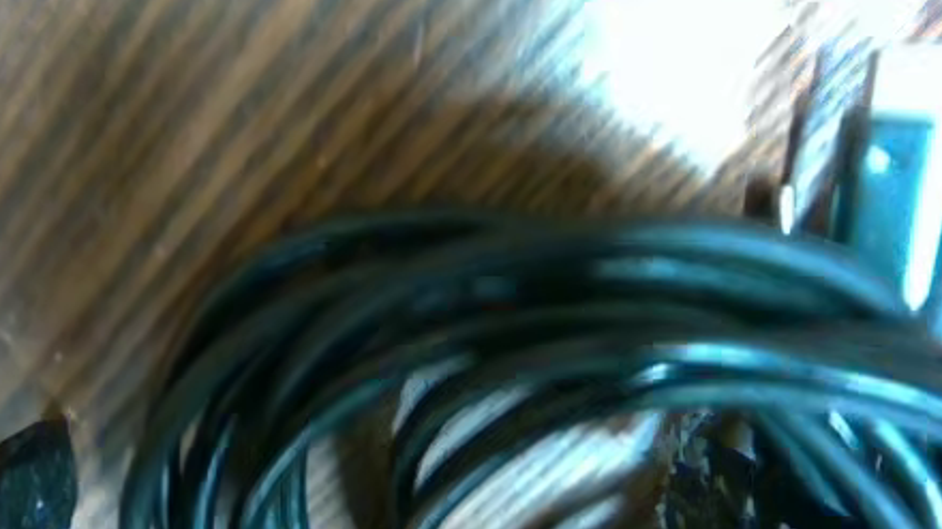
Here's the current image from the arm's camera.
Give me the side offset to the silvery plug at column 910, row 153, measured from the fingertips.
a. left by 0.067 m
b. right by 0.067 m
b. right by 0.067 m
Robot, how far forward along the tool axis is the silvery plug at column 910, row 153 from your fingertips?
0.010 m
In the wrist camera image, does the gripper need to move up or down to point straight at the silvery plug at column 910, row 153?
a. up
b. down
a. up
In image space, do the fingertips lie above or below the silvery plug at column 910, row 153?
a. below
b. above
a. below
